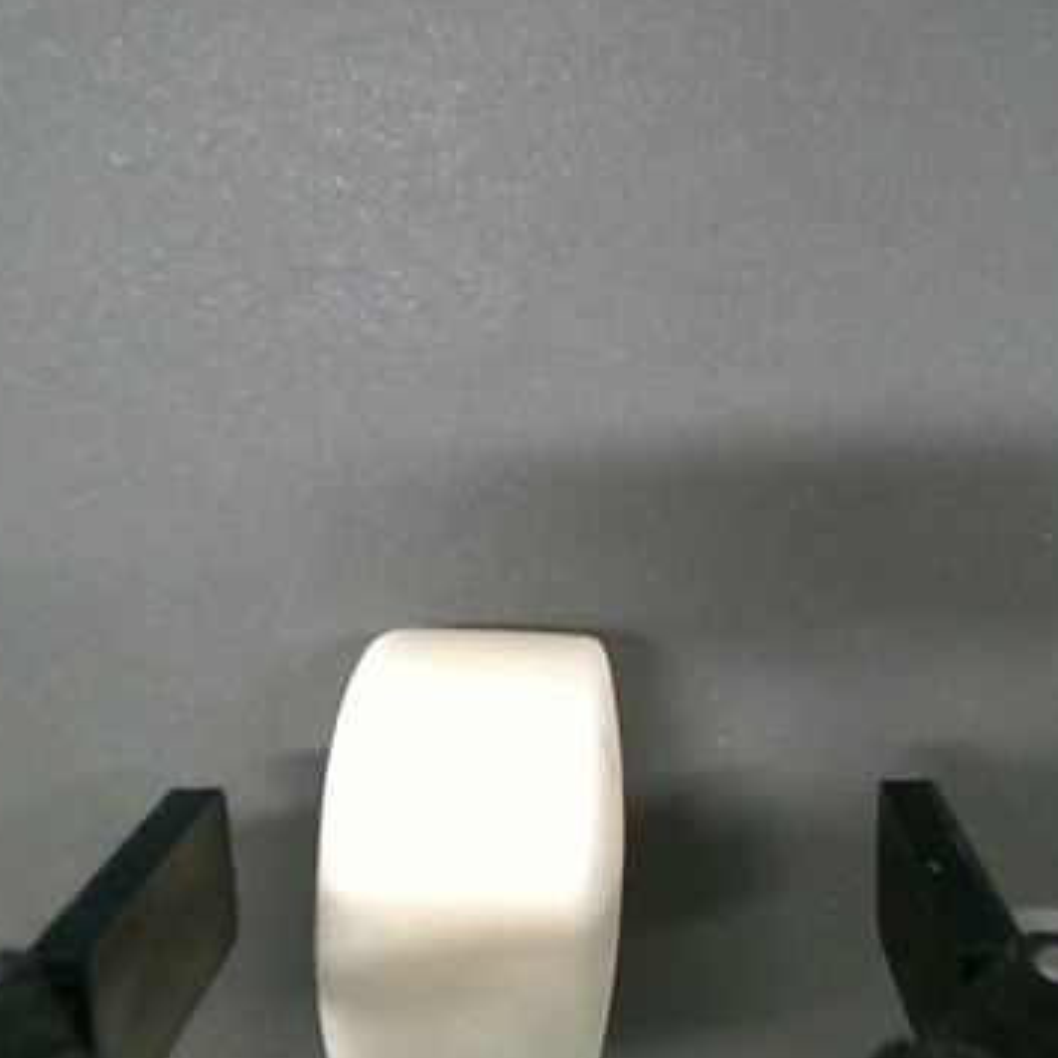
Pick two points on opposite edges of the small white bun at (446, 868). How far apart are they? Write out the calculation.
Actual size ≈ 3.7 cm
Endpoints: (316, 864), (620, 875)
Size in pixels = √((620 - 316)² + (875 - 864)²) = 304 px
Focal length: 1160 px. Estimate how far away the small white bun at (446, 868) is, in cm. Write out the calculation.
Distance from the camera = focal length × actual size / size in pixels = 1160 × 3.7 / 304 = 14.1 cm
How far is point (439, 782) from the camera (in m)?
0.140
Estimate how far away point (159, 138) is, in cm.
16.5
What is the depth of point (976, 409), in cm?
16.5
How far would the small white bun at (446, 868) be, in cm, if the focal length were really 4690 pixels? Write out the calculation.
Distance from the camera = focal length × actual size / size in pixels = 4690 × 3.7 / 304 = 57.1 cm
